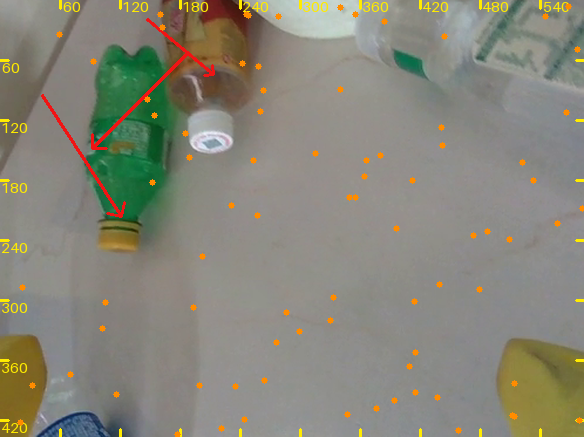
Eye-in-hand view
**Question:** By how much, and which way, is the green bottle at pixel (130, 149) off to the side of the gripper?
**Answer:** 10.3 cm left

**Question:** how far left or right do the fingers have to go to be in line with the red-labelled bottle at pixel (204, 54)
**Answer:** 4.4 cm left

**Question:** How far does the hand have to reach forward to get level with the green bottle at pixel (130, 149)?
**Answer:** 24.8 cm

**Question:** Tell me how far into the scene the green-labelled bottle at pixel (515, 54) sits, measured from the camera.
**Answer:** 17.8 cm

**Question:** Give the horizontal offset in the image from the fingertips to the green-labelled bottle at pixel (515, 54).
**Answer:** 9.5 cm right

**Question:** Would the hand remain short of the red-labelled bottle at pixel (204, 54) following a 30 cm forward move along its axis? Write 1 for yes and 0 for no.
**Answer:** 0

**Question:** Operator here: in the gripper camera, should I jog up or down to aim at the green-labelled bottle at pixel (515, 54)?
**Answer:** up

